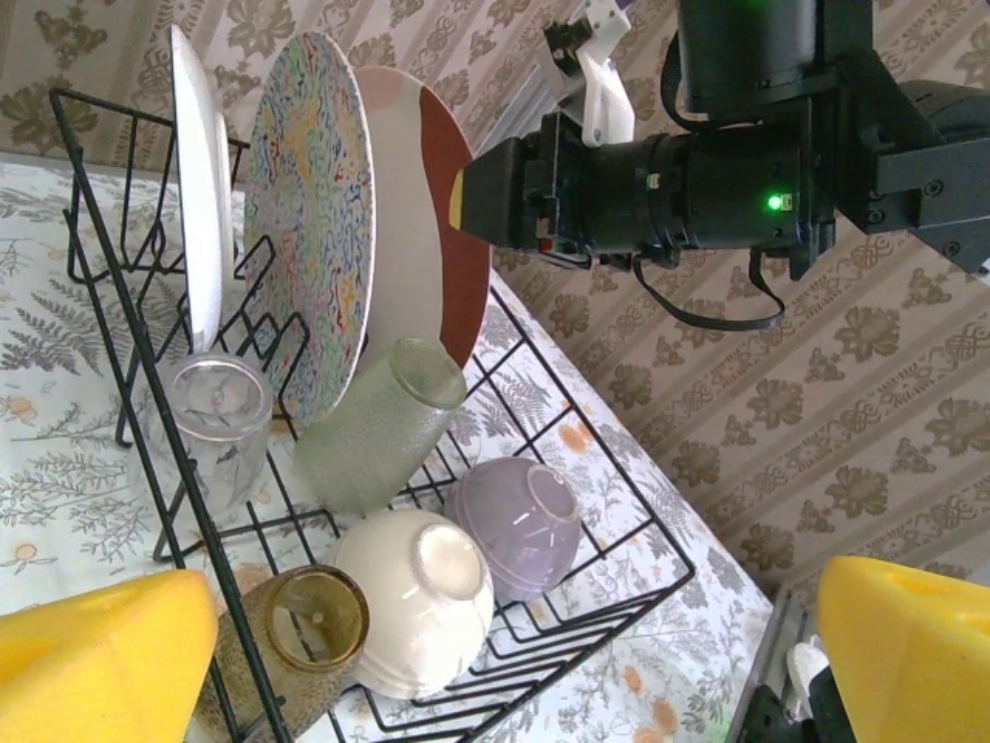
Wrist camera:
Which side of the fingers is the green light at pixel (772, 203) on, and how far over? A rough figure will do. Right 115 millimetres
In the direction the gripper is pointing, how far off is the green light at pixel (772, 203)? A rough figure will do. 195 millimetres
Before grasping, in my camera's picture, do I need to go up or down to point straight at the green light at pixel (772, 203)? Up
